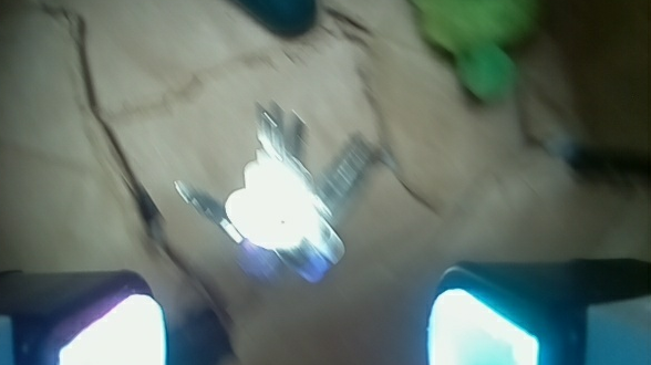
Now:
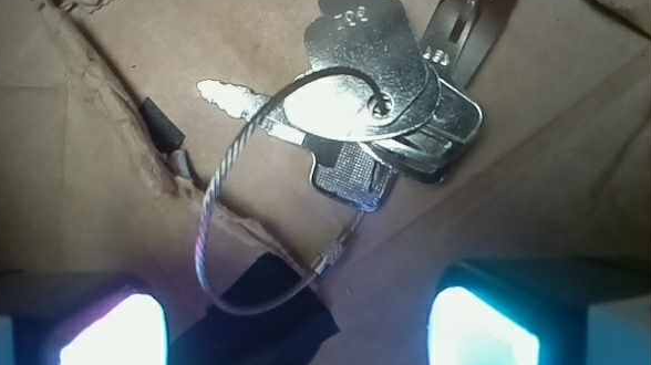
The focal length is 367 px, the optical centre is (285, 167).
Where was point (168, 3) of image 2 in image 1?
[168, 128]
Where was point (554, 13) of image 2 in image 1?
[384, 184]
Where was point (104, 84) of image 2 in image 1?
[116, 170]
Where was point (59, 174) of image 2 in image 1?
[65, 219]
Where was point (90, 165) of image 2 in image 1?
[91, 218]
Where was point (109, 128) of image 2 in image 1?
[111, 198]
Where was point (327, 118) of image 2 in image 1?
[249, 219]
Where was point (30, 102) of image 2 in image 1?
[55, 166]
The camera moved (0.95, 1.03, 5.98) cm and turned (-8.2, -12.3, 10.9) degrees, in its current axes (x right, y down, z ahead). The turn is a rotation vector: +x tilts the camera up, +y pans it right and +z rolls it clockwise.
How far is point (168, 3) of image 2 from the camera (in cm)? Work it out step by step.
Match in image 1: (168, 128)
Lens distortion: small
Corrected for the turn = (168, 128) rotated by (8.2, 12.3, -10.9) degrees = (239, 92)
Disparity in y = 92 − 3 = 89 px
Pixels from centre = 92 − 167 = -75 px
Depth = (focal length × move down − pixels from centre × move ahead) ÷ disparity = (367 × 1.03 − (-75) × 5.98) ÷ 89 = (378.01 − (-448.5)) ÷ 89 = 826.51 ÷ 89 = 9.3 cm
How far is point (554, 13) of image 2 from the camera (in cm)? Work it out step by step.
Match in image 1: (384, 184)
Lens distortion: too large to triangulate
Depth by eye ≈ 7.7 cm
